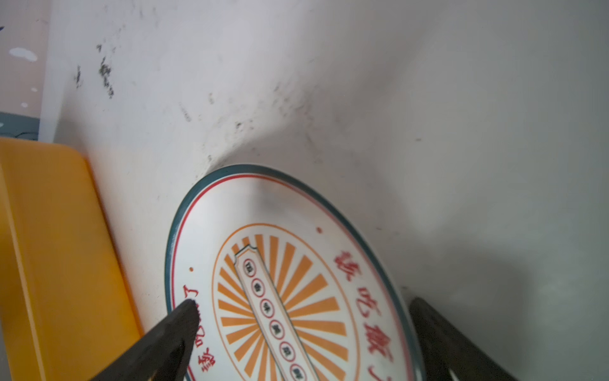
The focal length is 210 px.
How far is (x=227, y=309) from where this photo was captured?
15.0 cm

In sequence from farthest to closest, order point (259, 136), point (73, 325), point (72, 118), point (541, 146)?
point (72, 118), point (73, 325), point (259, 136), point (541, 146)

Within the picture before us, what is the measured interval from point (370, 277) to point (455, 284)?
34 mm

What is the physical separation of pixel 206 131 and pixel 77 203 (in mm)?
217

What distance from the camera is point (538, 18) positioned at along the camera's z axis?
69 millimetres

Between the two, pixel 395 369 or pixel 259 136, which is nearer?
pixel 395 369

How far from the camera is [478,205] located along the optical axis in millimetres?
81

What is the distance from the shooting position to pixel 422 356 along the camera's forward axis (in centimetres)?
8.4

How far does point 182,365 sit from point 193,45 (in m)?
0.179

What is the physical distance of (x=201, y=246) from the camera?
0.509 feet

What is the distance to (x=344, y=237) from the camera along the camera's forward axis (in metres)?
0.094

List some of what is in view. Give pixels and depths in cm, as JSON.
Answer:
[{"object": "orange sunburst", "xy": [289, 280], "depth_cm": 11.9}]

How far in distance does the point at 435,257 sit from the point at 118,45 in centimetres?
30.7

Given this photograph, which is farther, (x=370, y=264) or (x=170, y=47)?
(x=170, y=47)

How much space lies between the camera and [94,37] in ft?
0.766

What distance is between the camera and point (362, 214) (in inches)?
4.03

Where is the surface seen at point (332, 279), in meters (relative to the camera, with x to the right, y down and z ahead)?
(0.014, 0.040, 0.101)

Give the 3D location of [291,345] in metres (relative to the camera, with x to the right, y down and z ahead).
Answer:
(-0.007, 0.085, 0.123)
